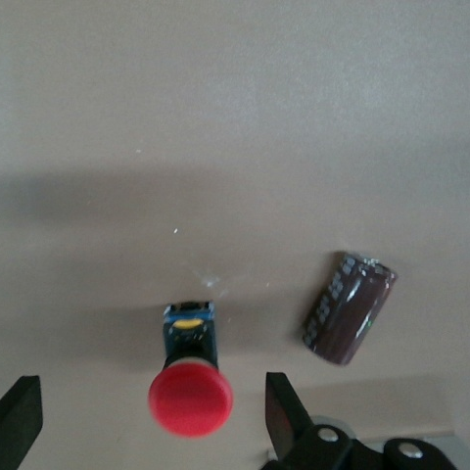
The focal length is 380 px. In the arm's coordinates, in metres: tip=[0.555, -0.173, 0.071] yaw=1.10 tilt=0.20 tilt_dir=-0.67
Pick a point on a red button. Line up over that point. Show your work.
Red button: pixel (191, 399)
Going straight down, the gripper lands at: (156, 373)
Offset right in the image ≈ 0.016 m
Offset up in the image ≈ -0.011 m
Image right, in the arm's axes = (cos(yaw), sin(yaw)) = (cos(1.10), sin(1.10)) = (0.454, 0.891)
Image up, in the arm's axes = (-sin(yaw), cos(yaw)) = (-0.891, 0.454)
Move = offset right × image right + offset up × image up = 0.016 × (0.454, 0.891) + (-0.011) × (-0.891, 0.454) = (0.017, 0.009) m
Goal = tip + move = (0.555, -0.173) + (0.017, 0.009) = (0.572, -0.164) m
Length of the move = √(0.017² + 0.009²) = 0.019 m
Already lined up (within 0.02 m)? 0.019 < 0.02, so yes
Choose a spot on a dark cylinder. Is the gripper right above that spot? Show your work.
Dark cylinder: pixel (350, 308)
Going straight down, the gripper lands at: (156, 373)
Offset right in the image ≈ 0.104 m
Offset up in the image ≈ 0.008 m
Image right, in the arm's axes = (cos(yaw), sin(yaw)) = (cos(1.10), sin(1.10)) = (0.454, 0.891)
Image up, in the arm's axes = (-sin(yaw), cos(yaw)) = (-0.891, 0.454)
Move = offset right × image right + offset up × image up = 0.104 × (0.454, 0.891) + 0.008 × (-0.891, 0.454) = (0.040, 0.096) m
Goal = tip + move = (0.555, -0.173) + (0.040, 0.096) = (0.595, -0.077) m
Length of the move = √(0.040² + 0.096²) = 0.104 m
Lined up (within 0.02 m)? 0.104 ≥ 0.02, so no
